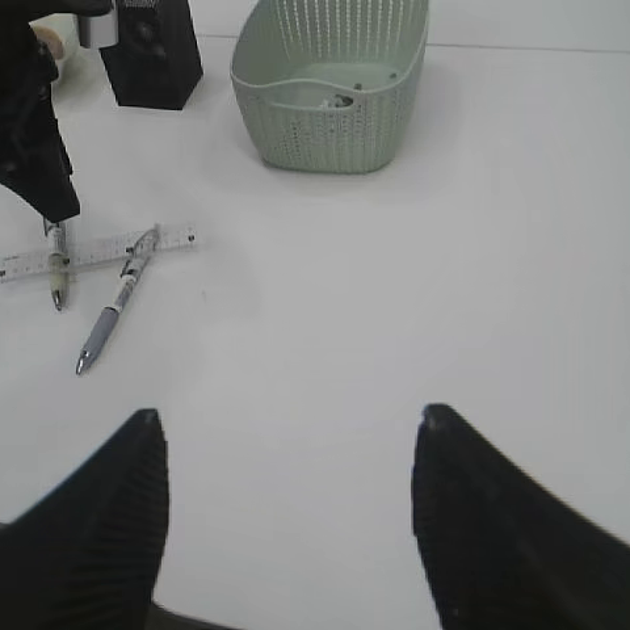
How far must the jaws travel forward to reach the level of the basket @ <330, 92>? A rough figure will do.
Around 44 cm to go.

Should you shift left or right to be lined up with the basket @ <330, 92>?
My answer: right.

